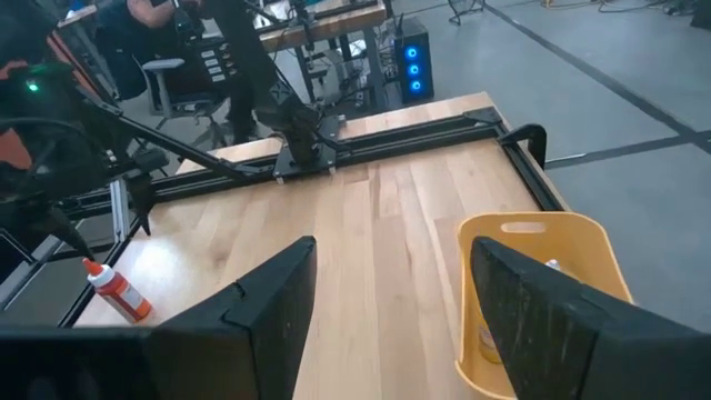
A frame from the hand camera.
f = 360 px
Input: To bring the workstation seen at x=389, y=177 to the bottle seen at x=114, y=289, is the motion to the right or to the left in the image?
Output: left
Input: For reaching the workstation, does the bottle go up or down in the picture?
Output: up
